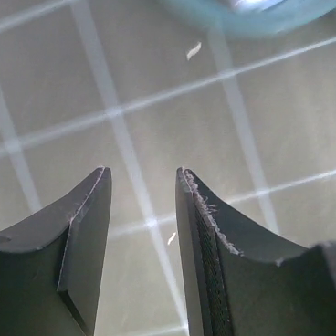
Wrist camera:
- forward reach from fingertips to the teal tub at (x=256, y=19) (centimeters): 12.1
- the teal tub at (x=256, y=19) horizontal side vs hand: right
